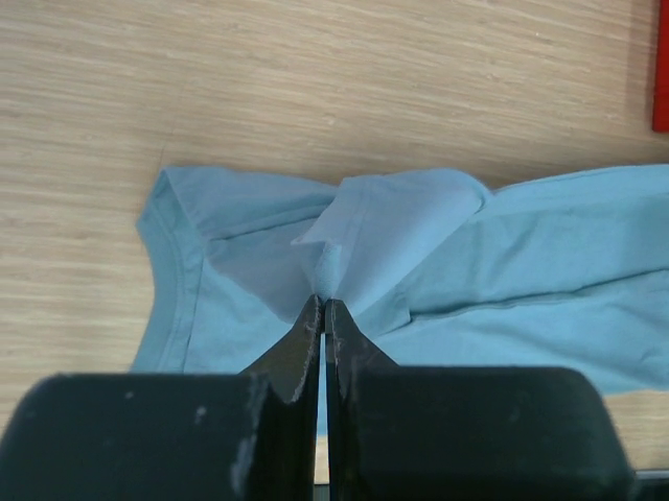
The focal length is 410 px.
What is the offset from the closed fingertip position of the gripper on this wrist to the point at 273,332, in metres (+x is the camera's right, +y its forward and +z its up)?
(-0.059, 0.262, -0.062)

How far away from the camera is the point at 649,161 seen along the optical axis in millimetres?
493

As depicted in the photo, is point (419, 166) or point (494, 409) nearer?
point (494, 409)

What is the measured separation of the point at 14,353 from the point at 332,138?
1.162 feet

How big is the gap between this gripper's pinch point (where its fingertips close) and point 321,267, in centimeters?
1.3

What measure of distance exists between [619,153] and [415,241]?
0.369 metres

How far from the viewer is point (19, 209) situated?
35.6 centimetres

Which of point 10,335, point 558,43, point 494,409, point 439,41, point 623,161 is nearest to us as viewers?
point 494,409

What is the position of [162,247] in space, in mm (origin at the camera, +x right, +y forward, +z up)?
(-162, 383, 5)

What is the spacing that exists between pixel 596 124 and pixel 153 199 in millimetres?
491

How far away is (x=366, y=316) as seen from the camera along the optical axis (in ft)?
1.406

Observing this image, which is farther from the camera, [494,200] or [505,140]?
[505,140]

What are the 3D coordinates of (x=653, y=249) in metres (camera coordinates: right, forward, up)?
(0.395, 0.503, 0.004)

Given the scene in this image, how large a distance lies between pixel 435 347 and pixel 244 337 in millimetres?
206

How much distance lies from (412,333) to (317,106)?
0.838 ft

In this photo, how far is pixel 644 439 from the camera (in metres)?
0.527

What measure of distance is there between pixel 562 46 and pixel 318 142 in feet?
0.993

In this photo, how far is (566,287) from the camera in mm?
480

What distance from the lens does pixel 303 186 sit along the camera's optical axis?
0.386m

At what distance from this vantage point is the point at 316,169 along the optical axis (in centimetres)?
40.8

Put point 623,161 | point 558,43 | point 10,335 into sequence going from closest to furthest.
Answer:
point 10,335
point 558,43
point 623,161

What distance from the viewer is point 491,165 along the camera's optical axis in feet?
1.470

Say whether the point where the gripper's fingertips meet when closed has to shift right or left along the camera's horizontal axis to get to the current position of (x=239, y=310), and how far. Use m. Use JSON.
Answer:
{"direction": "left", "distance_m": 0.090}

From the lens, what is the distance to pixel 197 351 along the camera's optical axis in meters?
0.397

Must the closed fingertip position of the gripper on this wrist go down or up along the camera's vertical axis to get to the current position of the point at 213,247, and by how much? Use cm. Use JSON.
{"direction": "up", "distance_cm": 2.3}

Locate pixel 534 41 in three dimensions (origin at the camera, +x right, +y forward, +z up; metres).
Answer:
(0.220, 0.447, 0.234)
